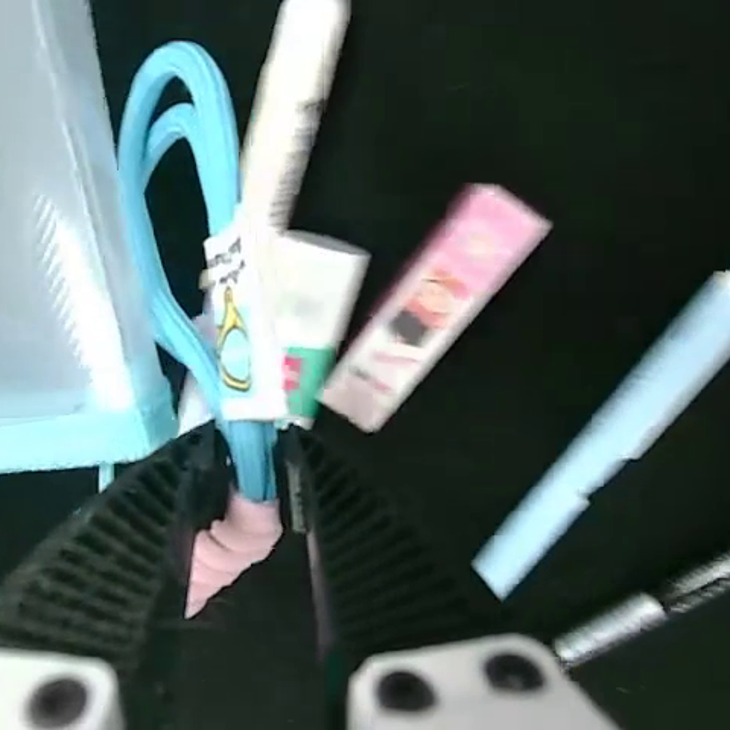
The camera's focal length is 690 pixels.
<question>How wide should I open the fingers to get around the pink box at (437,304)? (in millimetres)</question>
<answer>18 millimetres</answer>
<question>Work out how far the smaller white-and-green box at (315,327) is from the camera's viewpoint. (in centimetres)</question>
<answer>15.7 centimetres</answer>
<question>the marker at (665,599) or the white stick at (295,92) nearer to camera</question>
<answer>the white stick</answer>
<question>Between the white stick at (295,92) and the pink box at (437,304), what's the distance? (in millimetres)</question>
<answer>56 millimetres</answer>
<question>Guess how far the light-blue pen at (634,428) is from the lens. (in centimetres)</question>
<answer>17.4 centimetres</answer>
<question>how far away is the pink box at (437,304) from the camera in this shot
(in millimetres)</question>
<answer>154 millimetres</answer>
